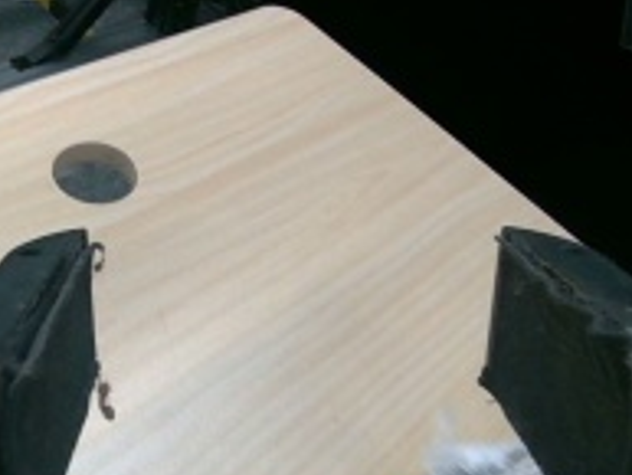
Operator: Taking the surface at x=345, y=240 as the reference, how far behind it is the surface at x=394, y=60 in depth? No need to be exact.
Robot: 825 mm
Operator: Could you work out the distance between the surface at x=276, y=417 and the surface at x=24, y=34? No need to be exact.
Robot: 1270 mm
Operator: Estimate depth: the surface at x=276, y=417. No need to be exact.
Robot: 346 mm
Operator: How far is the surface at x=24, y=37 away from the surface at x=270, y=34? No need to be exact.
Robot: 1012 mm
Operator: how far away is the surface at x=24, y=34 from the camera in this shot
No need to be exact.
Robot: 1369 mm
